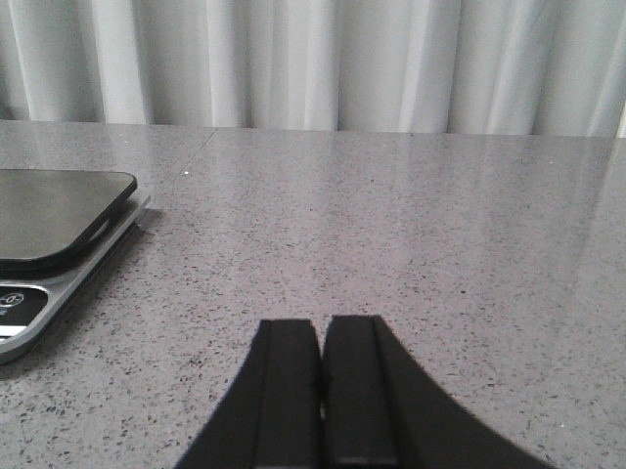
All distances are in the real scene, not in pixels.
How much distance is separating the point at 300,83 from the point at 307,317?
47.2 cm

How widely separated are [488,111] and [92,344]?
2.017ft

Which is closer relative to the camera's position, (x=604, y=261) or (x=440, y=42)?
(x=604, y=261)

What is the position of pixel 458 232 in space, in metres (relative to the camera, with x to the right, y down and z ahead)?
(0.120, 0.007, 0.392)

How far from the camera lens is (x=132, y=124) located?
666mm

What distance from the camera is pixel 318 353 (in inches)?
3.76

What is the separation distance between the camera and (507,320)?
28.4 cm

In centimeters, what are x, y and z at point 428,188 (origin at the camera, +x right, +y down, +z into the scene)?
(11.9, -3.5, 48.1)

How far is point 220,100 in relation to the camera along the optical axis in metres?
0.679

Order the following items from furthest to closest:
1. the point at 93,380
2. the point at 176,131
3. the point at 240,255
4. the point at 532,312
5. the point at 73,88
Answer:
the point at 73,88, the point at 176,131, the point at 240,255, the point at 532,312, the point at 93,380

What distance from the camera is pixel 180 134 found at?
2.090 ft

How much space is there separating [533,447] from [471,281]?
0.429ft

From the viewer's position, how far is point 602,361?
0.837ft

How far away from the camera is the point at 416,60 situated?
0.666 meters

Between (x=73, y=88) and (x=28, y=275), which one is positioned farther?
(x=73, y=88)

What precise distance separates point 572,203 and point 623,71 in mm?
331

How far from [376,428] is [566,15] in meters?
0.730

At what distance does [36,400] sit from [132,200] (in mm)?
179

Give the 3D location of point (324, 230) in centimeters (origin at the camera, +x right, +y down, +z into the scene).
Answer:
(1.1, 0.6, 38.7)

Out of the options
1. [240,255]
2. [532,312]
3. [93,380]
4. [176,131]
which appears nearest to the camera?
[93,380]

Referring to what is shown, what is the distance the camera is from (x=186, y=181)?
18.84 inches

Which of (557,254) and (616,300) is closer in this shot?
(616,300)

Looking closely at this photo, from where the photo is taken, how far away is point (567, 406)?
0.226 m
